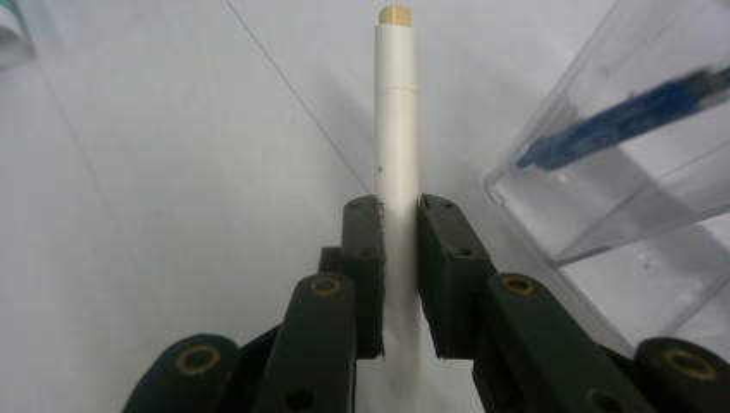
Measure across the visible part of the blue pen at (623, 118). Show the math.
True size ≈ 1.1 cm
Opposite edges: (618, 105), (631, 137)
Size in pixels = √((631 - 618)² + (137 - 105)²) = 35 px
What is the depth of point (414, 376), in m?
0.094
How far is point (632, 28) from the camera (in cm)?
17.9
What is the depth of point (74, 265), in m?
0.146
